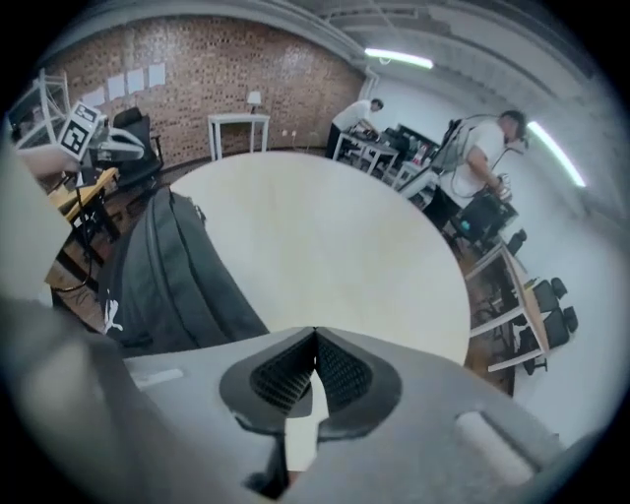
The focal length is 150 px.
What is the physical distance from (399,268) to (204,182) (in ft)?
1.967

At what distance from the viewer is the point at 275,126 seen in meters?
2.340

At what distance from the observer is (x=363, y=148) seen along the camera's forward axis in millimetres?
2978

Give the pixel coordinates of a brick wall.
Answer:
(208, 74)

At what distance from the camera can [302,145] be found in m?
3.077

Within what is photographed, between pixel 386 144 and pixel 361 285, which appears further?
pixel 386 144

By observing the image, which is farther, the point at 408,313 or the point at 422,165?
the point at 422,165

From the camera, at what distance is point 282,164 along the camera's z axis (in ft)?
1.756

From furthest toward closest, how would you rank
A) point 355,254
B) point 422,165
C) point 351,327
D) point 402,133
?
1. point 402,133
2. point 422,165
3. point 355,254
4. point 351,327

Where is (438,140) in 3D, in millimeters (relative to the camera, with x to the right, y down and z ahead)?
(2823, -2632, 2379)

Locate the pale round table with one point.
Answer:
(336, 226)

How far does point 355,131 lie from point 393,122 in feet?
6.451

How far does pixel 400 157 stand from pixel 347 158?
144.7 centimetres

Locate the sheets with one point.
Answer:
(134, 80)

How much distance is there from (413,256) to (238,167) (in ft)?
2.135

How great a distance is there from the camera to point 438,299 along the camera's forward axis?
312mm

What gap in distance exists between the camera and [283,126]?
8.049 ft

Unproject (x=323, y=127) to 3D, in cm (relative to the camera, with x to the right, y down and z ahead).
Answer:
(13.0, -309.4, 301.9)

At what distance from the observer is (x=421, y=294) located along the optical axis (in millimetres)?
308

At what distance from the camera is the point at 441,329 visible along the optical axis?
0.258 meters
